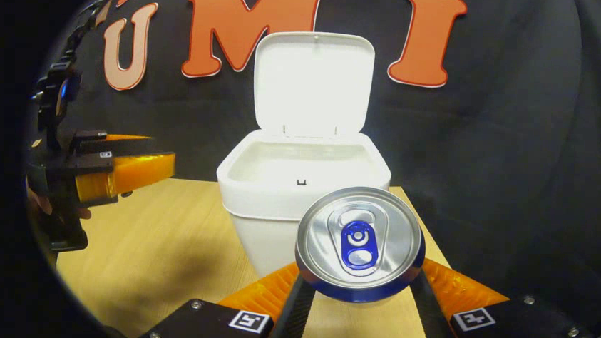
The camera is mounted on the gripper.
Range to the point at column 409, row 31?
0.371 meters.
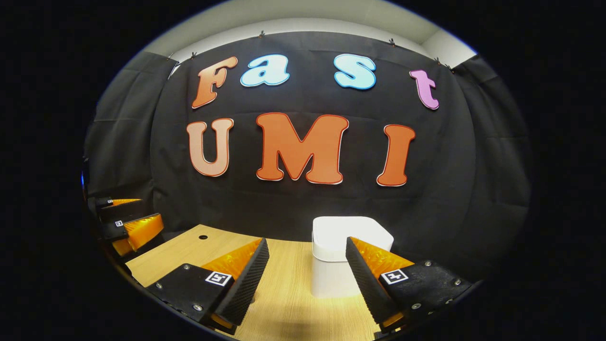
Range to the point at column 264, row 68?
0.528 meters.
